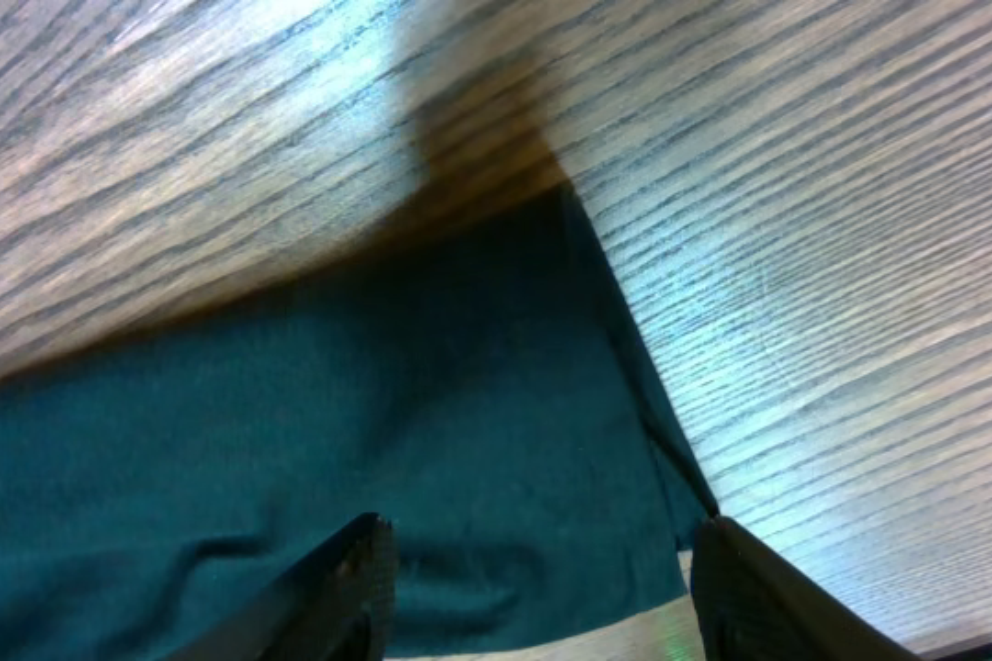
| remaining gripper advance to the black fabric at [423, 388] | 6.9 cm |
| side offset from the jaws to the black fabric at [423, 388] | 3.3 cm to the left |
